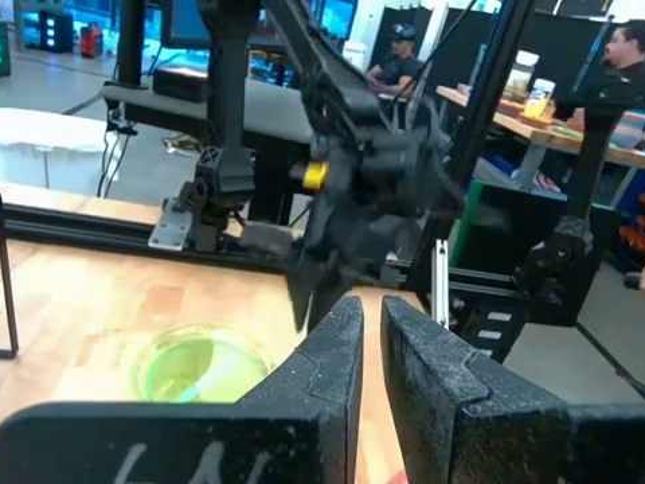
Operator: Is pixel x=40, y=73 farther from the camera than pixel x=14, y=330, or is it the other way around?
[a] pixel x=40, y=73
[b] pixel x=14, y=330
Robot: [a] pixel x=40, y=73
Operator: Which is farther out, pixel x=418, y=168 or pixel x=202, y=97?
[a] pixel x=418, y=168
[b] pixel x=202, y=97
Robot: [b] pixel x=202, y=97
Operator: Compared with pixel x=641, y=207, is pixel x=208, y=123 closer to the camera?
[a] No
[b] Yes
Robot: [b] Yes
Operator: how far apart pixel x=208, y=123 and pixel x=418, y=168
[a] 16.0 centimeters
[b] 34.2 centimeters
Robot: [b] 34.2 centimeters
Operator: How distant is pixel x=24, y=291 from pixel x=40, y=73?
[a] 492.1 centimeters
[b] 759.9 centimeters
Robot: [a] 492.1 centimeters
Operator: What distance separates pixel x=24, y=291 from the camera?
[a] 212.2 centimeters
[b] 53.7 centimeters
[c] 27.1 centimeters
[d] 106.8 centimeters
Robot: [b] 53.7 centimeters
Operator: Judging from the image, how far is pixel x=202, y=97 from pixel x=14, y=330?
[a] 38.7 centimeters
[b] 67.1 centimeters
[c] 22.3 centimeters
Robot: [b] 67.1 centimeters
